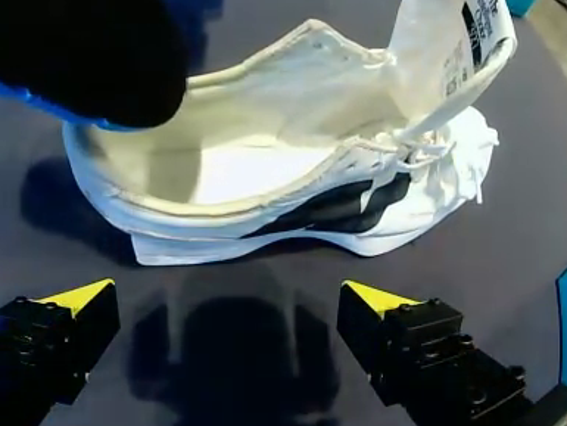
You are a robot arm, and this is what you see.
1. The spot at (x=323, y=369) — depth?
194 mm
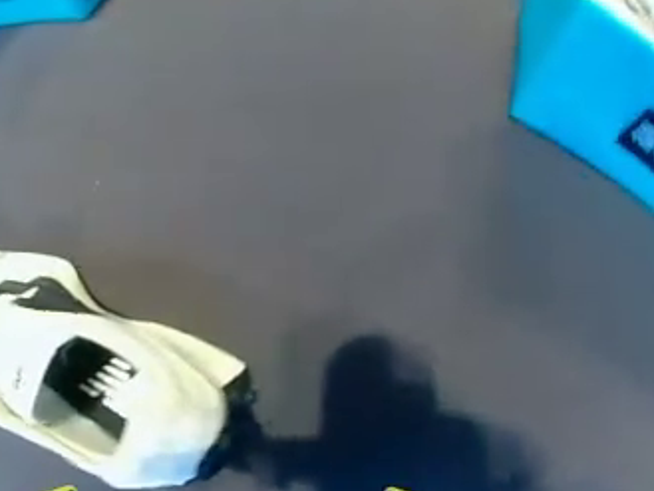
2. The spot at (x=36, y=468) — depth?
231 mm
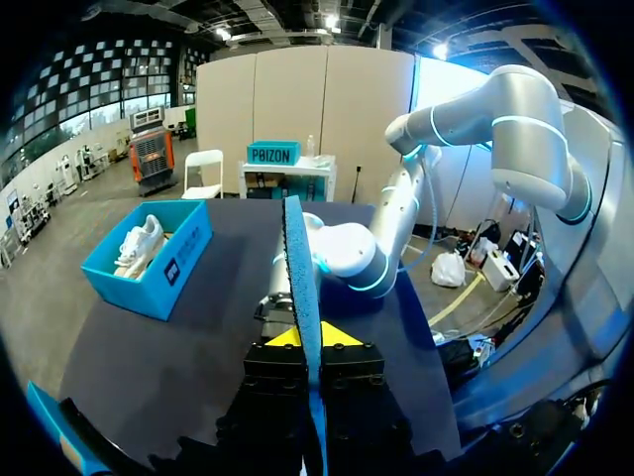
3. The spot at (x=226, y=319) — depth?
429 mm
